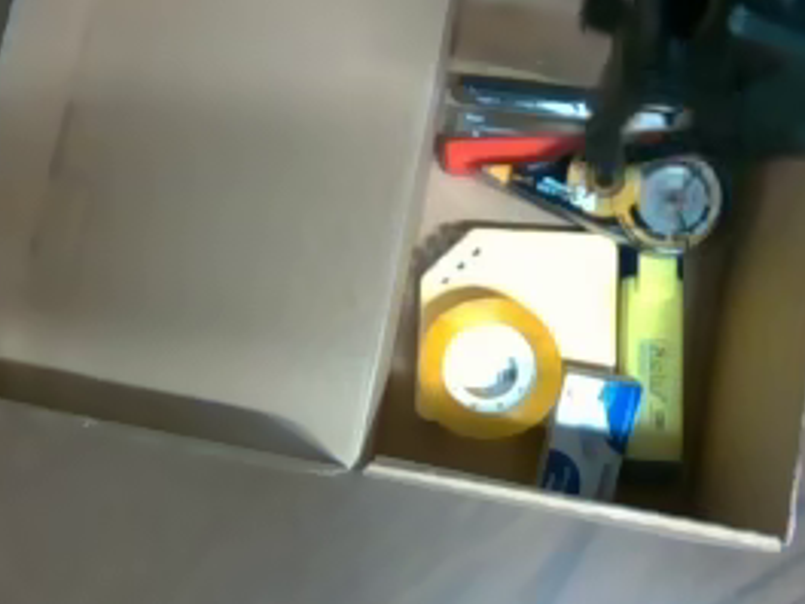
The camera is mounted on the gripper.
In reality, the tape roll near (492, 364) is 6 cm wide.
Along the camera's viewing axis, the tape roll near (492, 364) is 40 cm out.
